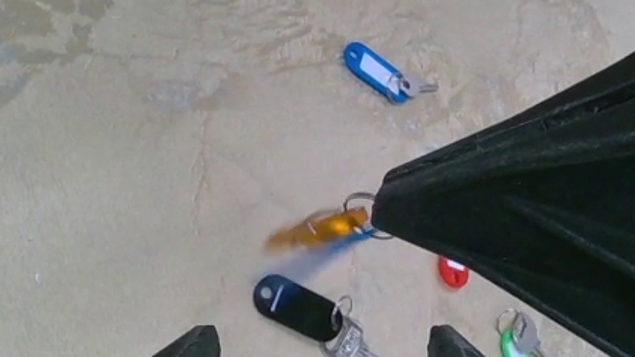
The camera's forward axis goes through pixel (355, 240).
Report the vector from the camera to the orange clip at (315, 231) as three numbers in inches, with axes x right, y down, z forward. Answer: (-0.8, -0.2, 12.1)
